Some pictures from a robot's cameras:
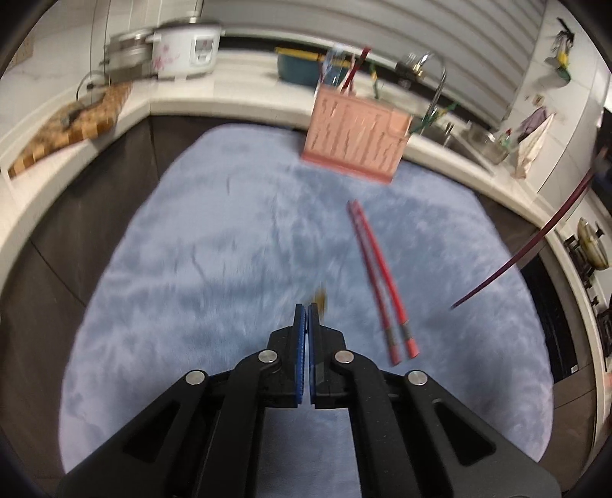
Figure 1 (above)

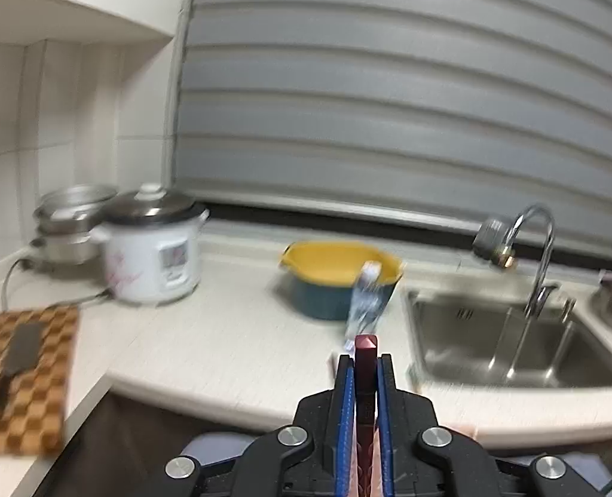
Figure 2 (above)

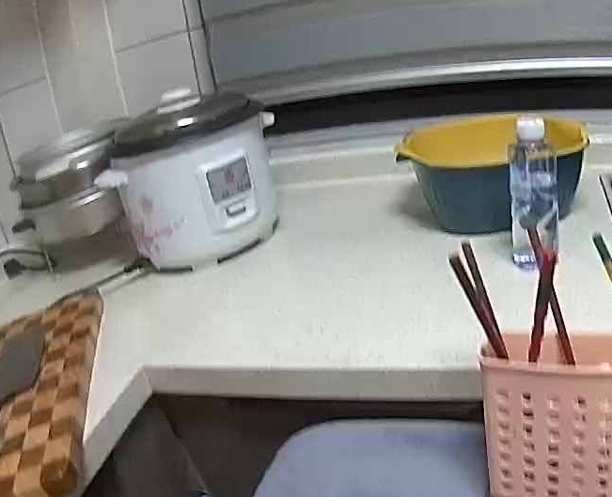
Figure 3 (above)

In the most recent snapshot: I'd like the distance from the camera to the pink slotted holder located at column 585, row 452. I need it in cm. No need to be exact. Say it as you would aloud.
Thirty-six centimetres.
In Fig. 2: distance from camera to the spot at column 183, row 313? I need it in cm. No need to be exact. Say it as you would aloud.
Seventy-nine centimetres.
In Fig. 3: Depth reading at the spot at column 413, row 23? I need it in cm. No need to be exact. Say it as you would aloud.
Ninety-nine centimetres.
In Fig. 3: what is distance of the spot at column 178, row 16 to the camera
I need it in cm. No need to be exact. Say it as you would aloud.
One hundred ten centimetres.
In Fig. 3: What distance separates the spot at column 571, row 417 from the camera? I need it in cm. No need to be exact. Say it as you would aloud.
Thirty-six centimetres.
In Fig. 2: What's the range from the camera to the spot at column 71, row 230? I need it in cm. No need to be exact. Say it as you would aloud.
Seventy-eight centimetres.
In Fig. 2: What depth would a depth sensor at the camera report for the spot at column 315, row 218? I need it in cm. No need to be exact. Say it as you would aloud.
One hundred twelve centimetres.
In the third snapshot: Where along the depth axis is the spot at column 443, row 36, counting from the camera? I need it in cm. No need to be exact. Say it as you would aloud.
Ninety-nine centimetres.
